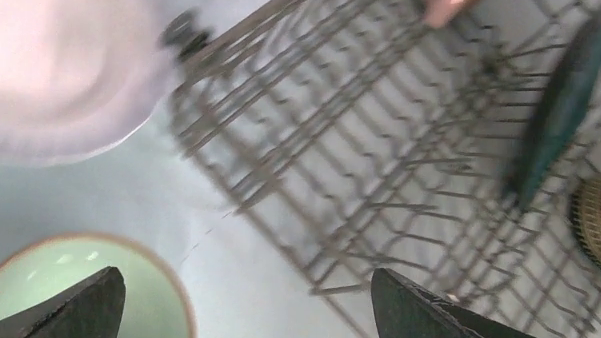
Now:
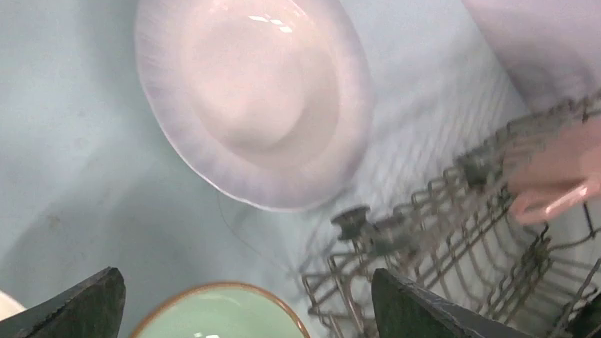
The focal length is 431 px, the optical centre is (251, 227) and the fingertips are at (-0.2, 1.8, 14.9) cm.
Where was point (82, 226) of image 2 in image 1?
out of view
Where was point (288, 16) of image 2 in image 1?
out of view
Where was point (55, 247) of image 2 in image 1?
out of view
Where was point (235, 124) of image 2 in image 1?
[41, 95]
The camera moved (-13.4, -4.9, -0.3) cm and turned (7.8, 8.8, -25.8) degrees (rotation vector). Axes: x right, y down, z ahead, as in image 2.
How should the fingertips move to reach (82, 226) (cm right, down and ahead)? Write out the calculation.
In image 1: out of view, so can't triangulate
Depth ≈ 23.9 cm
Right of the camera = (x − centre x) × depth / focal length = (82 − 251) × 23.9 / 431 = -9.4 cm
Down from the camera = (y − centre y) × depth / focal length = (226 − 227) × 23.9 / 431 = -0.1 cm
From the fingertips = (right, down, depth) − fingertips = (-9.4, -0.1, 23.9) − (-0.2, 1.8, 14.9) = (-9.2, -1.9, 9.0) cm
Between the fingers? no
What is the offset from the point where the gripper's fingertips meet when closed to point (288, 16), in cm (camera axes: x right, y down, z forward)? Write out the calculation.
In image 1: out of view, so can't triangulate
Depth ≈ 31.6 cm
Right of the camera ≈ 2.8 cm
Down from the camera ≈ -15.6 cm
From the fingertips = (right, down, depth) − fingertips = (2.8, -15.6, 31.6) − (-0.2, 1.8, 14.9) = (3.0, -17.4, 16.7) cm
Between the fingers? no
